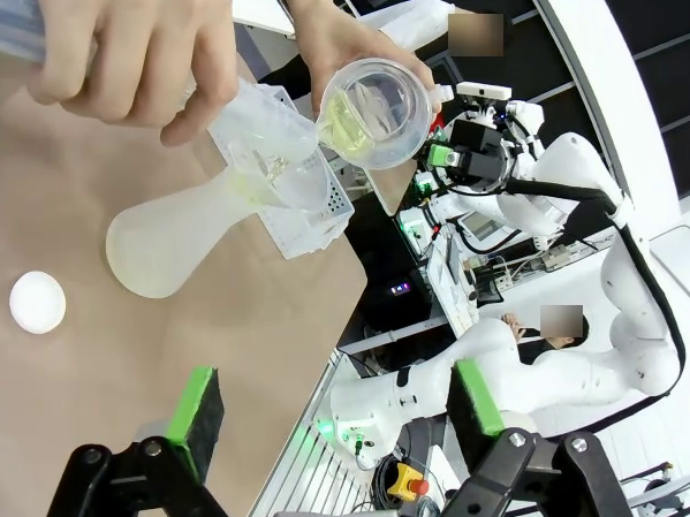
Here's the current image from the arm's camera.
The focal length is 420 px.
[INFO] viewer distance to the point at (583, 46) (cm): 326
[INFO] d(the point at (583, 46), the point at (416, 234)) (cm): 314
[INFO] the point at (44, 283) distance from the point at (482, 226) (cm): 269
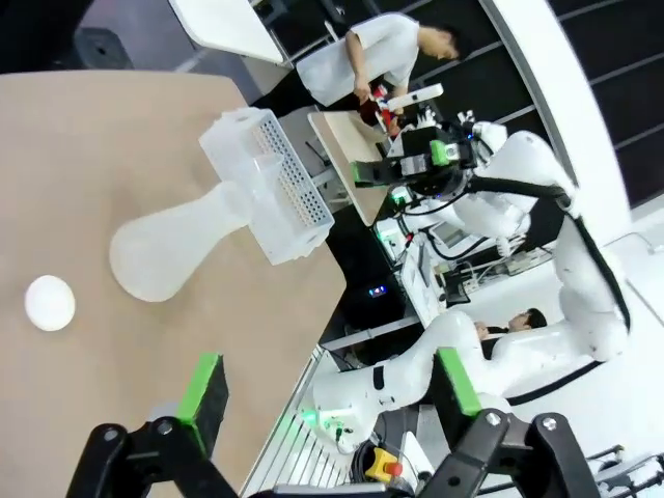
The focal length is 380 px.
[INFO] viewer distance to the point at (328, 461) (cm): 79
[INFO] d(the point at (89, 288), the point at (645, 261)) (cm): 454
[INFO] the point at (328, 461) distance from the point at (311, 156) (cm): 324
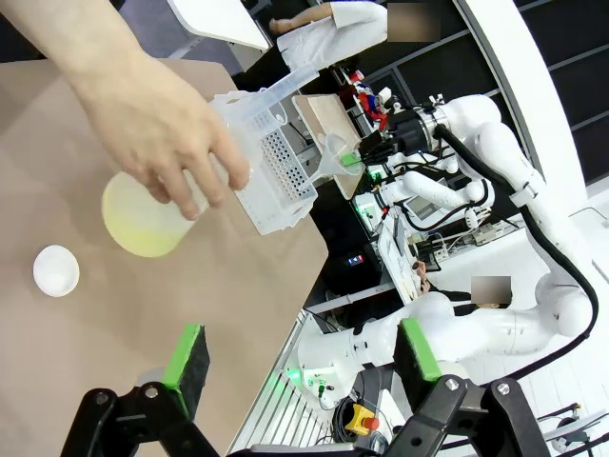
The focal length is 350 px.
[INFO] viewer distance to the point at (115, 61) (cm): 21
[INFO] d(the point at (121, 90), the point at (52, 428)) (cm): 31
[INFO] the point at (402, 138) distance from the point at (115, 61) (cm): 56
